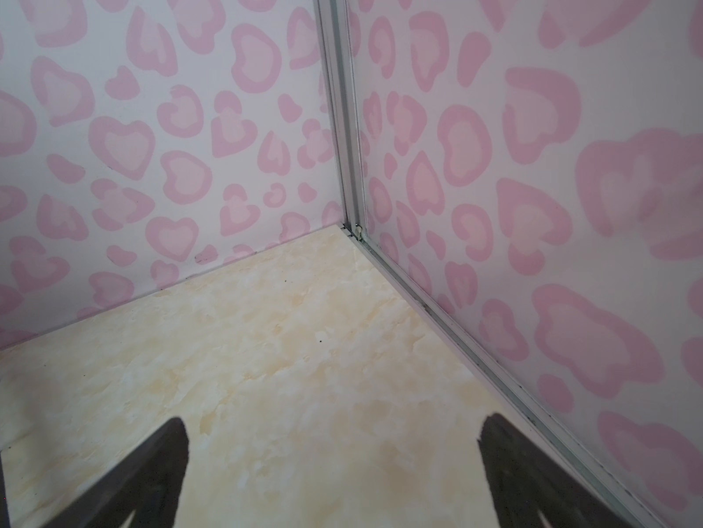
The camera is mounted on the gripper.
The distance from the camera to pixel (x=117, y=485) comes out to 6.4 cm.
Of pixel (x=496, y=498) and pixel (x=133, y=116), the camera is farther from pixel (x=133, y=116).
Pixel (x=491, y=394) is at a depth of 26.1 cm.
Straight-line distance, pixel (x=165, y=185) to pixel (x=491, y=394): 46.2 cm.
